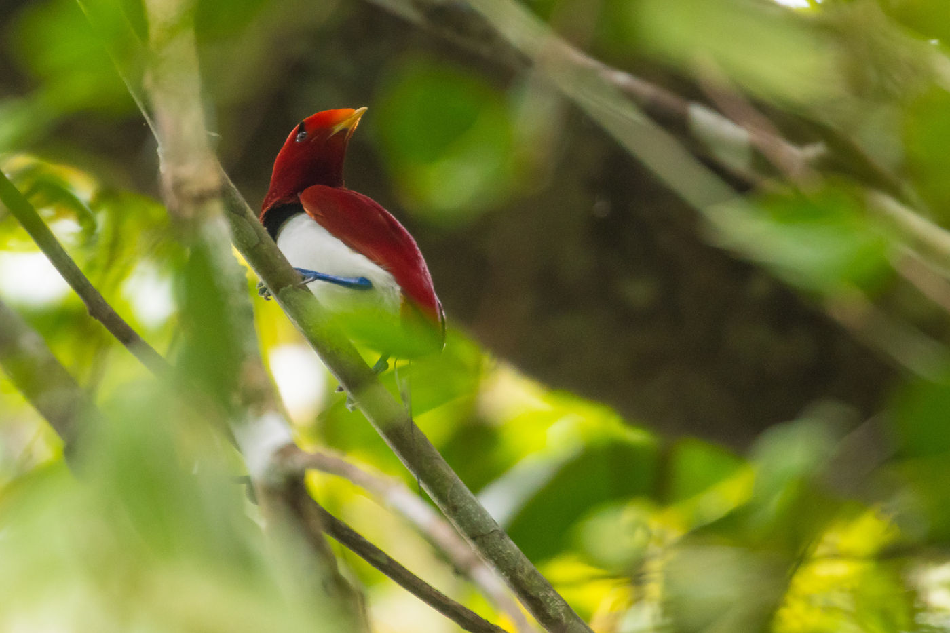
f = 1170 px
Guess how far the thin twig at (419,522) is from the lens.
1. 106.6 cm
2. 54.1 cm
2
The surface at (948,439) is how far from the camera?
1. 29.9 cm
2. 56.2 cm
3. 15.9 cm
2
The king bird-of-paradise at (349,242) is how far from the camera?
1. 307.8 cm
2. 184.6 cm
3. 110.7 cm
4. 66.4 cm
4
For the log: distance between the king bird-of-paradise at (349,242) and the thin twig at (419,522)?
1. 13.1 cm
2. 18.9 cm
3. 27.4 cm
2
Need the closer of the surface at (367,268) and the surface at (117,486) to the camera.
1. the surface at (117,486)
2. the surface at (367,268)
1
